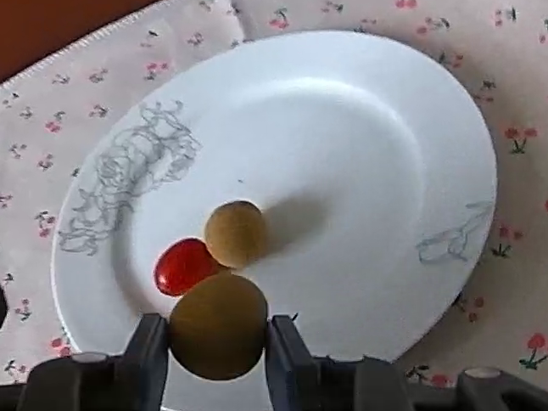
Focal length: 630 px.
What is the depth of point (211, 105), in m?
0.333
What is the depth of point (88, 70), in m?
0.415
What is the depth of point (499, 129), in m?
0.260
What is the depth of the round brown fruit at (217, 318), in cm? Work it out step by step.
Actual size ≈ 2.5 cm
Edge pixels: (211, 380), (223, 271)
Apparent size = √((223 − 211)² + (380 − 271)²) = 110 px
Distance = focal length × actual size / apparent size = 630 × 2.5 / 110 = 14.3 cm
